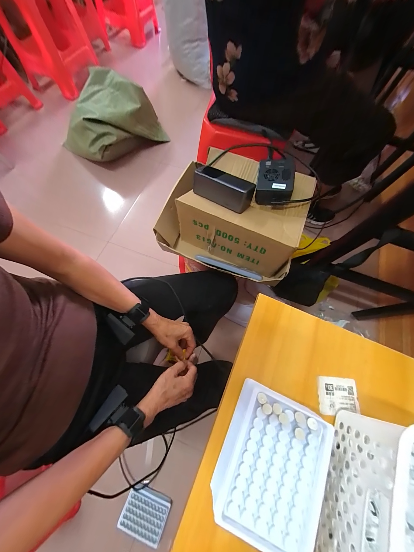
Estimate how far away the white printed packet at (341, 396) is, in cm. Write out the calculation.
Opposite edges: (317, 396), (357, 396)
Actual size: about 5.8 cm
Size in pixels = 357 - 317 = 40 px
Focal length: about 190 px
Distance from the camera = focal length * actual size / size in pixels = 190 * 5.8 / 40 = 27.6 cm
